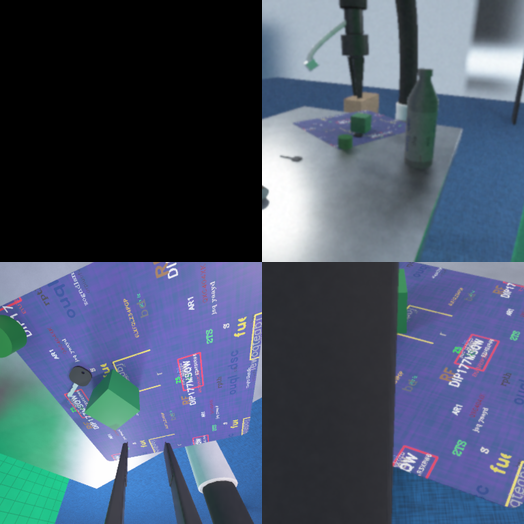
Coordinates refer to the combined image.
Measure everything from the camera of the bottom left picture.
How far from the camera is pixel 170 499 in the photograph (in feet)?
6.800

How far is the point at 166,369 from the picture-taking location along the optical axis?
0.196 meters

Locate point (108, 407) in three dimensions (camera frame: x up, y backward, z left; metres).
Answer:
(-0.017, -0.174, 0.025)

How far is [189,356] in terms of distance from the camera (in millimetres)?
185

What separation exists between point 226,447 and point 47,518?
4.758ft

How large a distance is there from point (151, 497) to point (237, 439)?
139.0 centimetres

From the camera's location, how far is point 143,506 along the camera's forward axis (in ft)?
7.288

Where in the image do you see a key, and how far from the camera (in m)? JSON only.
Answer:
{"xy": [79, 378], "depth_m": 0.202}

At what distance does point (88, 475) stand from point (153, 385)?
28.6cm

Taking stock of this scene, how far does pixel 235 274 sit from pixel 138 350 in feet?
0.376

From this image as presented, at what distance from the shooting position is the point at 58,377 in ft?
0.675

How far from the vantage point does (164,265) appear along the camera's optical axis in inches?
5.34

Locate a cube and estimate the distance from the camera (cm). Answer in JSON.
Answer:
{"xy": [113, 400], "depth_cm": 16.8}

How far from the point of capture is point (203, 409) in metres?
0.236

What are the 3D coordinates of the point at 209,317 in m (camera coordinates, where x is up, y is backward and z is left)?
(0.081, -0.159, -0.083)

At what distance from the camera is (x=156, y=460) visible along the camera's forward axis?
1.497 m
